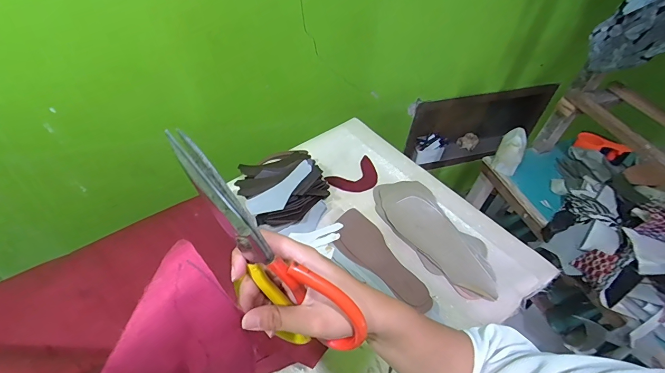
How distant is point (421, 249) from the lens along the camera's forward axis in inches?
28.39

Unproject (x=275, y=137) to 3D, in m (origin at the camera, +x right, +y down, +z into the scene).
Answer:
(-0.198, -0.171, 1.225)

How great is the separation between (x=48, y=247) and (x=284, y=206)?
1.131 metres

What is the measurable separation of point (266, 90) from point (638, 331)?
1.120 metres

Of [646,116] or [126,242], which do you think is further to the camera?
[646,116]

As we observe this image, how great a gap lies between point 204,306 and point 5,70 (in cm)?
94.5

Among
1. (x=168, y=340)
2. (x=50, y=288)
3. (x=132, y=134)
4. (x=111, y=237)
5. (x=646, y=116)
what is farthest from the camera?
(x=132, y=134)

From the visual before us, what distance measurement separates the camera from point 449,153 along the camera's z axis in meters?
1.629

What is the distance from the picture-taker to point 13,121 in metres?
0.921

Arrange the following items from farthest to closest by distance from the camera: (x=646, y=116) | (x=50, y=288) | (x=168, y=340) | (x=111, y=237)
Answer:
1. (x=646, y=116)
2. (x=111, y=237)
3. (x=50, y=288)
4. (x=168, y=340)

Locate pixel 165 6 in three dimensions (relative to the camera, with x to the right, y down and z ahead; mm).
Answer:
(-410, -443, 870)

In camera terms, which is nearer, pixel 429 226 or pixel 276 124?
pixel 429 226

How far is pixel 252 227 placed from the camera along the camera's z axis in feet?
0.785

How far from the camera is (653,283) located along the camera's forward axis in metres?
0.767

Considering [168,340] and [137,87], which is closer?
[168,340]

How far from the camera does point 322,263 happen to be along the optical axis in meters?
0.276

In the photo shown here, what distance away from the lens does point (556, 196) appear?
994 millimetres

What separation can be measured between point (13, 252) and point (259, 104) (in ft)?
3.366

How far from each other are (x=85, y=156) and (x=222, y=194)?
1.071m

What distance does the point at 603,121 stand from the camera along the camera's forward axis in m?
0.865

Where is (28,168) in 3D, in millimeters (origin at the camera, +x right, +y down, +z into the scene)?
(-895, -54, 1041)

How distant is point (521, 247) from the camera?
0.741 meters

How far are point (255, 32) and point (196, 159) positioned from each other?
34.49 inches
